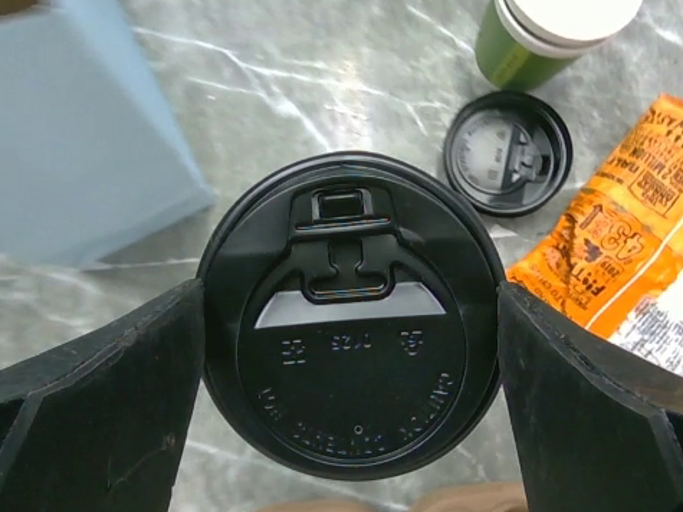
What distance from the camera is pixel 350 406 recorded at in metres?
0.150

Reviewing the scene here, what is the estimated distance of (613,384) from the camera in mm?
81

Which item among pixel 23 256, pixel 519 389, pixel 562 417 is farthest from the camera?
pixel 23 256

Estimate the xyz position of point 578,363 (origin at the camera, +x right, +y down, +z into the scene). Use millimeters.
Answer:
(38, 17, 90)

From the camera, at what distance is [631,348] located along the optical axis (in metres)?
0.390

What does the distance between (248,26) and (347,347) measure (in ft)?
1.209

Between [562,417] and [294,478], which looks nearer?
[562,417]

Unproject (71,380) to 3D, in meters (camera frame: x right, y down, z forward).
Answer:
(-0.040, 0.018, 0.087)

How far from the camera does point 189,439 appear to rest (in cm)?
41.0

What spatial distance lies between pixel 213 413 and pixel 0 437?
35.7 cm

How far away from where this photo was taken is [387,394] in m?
0.149

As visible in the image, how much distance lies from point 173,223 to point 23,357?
13.9 cm

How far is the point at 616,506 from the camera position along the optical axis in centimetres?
7.5

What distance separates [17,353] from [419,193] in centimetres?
37.7

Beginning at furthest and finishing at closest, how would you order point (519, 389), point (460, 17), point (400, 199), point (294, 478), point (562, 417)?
point (460, 17), point (294, 478), point (400, 199), point (519, 389), point (562, 417)

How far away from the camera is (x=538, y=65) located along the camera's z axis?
36.5cm

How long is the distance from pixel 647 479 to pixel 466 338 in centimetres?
8.2

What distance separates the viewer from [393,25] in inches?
17.59

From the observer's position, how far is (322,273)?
0.476 ft

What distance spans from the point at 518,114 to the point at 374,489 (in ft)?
0.962

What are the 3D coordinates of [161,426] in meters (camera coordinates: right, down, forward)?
(-0.036, 0.034, 0.119)

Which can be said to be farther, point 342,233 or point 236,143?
point 236,143

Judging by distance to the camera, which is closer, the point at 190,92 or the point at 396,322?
the point at 396,322
